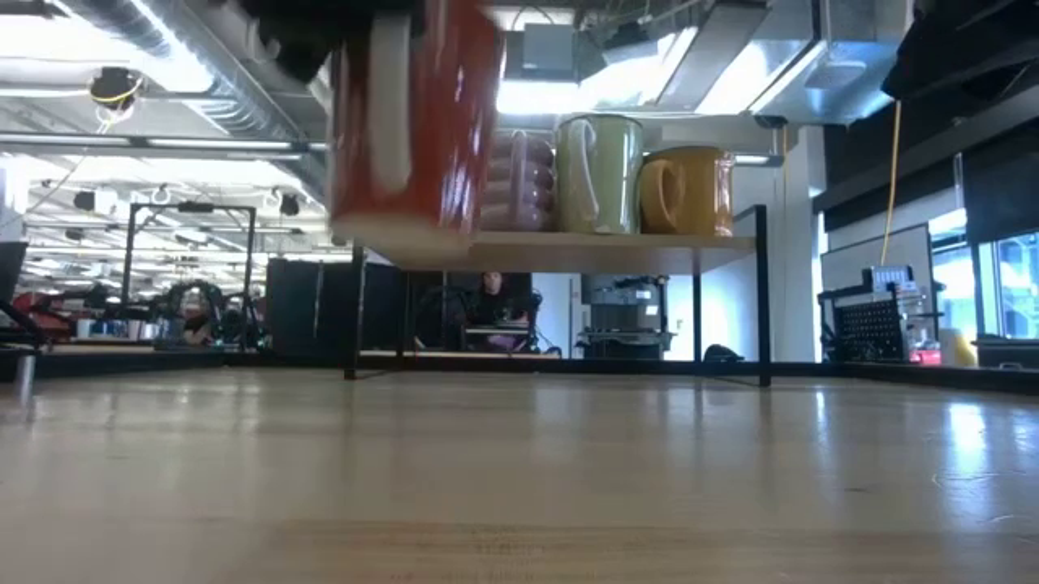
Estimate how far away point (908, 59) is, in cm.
23.0
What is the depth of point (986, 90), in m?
0.285
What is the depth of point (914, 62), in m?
0.228
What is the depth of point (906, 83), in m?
0.227
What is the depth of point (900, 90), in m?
0.228
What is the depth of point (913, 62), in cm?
22.9
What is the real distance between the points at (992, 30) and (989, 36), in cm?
0.4
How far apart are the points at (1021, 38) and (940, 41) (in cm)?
3.1
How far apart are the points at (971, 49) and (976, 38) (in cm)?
0.7
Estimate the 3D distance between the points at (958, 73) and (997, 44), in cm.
1.8
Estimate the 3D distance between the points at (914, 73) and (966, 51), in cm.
2.4
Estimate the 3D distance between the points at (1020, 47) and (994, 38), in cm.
1.3
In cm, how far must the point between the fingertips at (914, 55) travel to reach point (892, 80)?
1.7
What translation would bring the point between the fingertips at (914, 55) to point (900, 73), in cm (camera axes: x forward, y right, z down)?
1.6, 0.6, 0.0
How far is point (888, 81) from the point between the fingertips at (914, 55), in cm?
1.8
